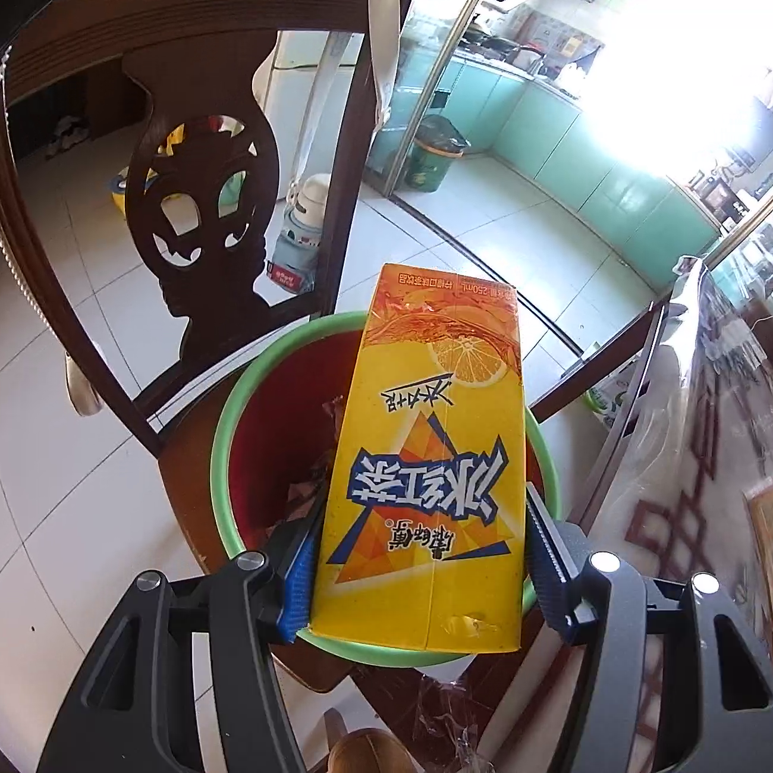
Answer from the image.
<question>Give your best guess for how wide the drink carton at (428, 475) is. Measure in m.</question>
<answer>Probably around 0.053 m.</answer>
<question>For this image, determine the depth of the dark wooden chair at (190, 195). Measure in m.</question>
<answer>It's roughly 0.242 m from the lens.</answer>
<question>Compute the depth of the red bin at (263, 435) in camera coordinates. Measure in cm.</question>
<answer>About 26.2 cm.</answer>
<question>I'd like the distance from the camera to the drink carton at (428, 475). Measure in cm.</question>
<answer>I'd estimate 9.7 cm.</answer>
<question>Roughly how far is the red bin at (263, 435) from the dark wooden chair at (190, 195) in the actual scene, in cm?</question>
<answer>It's about 23.2 cm.</answer>
